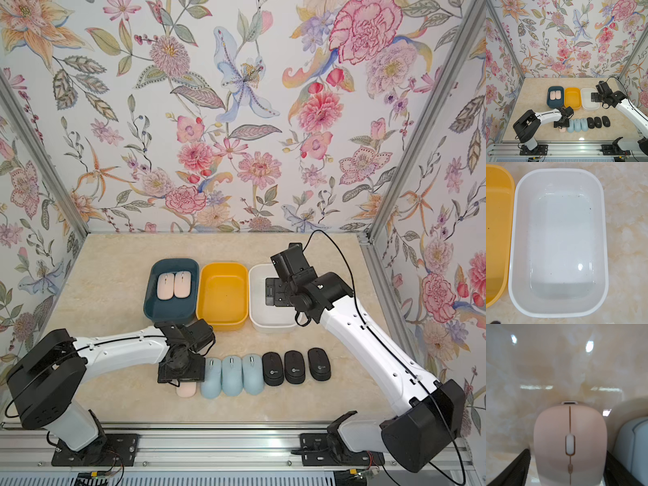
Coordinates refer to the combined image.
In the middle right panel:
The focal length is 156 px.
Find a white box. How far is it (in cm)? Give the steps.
Position in the image: (513, 231)
Endpoints: (558, 168), (558, 317)
Apparent span = 317 − 168 = 149 px
Real span ≈ 24.7 cm
Distance = focal length × real span ÷ apparent span = 156 × 24.7 ÷ 149 = 25.9 cm
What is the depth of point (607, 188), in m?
0.364
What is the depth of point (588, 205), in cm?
35.1
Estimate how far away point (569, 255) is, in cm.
32.7
